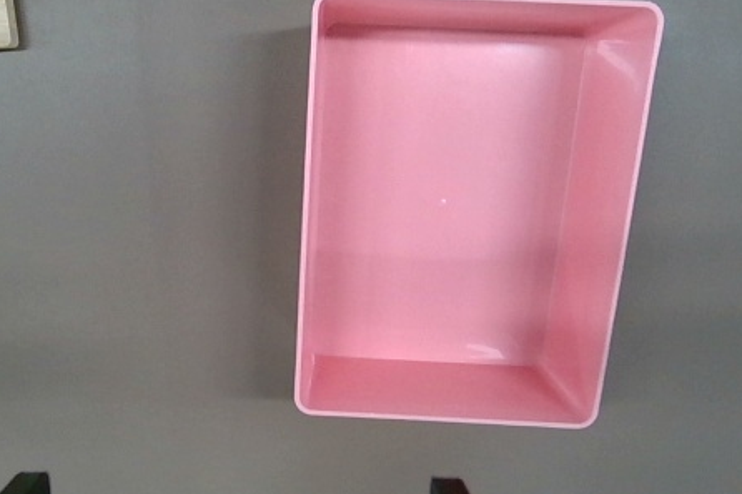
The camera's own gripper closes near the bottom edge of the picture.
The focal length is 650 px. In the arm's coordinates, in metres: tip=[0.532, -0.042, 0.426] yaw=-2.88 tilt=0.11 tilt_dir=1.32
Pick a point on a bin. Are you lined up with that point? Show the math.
Bin: pixel (618, 187)
Going straight down, the gripper lands at: (296, 222)
Error right in the image: about 0.244 m
Error up in the image: about 0.039 m
Image right, in the arm's axes = (cos(yaw), sin(yaw)) = (cos(-2.88), sin(-2.88)) = (-0.966, -0.259)
Image up, in the arm's axes = (-sin(yaw), cos(yaw)) = (0.259, -0.966)
Move = error right * image right + error up * image up = 0.244 * (-0.966, -0.259) + 0.039 * (0.259, -0.966) = (-0.226, -0.101) m
Target = tip + move = (0.532, -0.042) + (-0.226, -0.101) = (0.306, -0.143) m
Distance to move = sqrt((-0.226)^2 + (-0.101)^2) = 0.248 m
Lined up (within 0.02 m)? 0.248 >= 0.02, so no
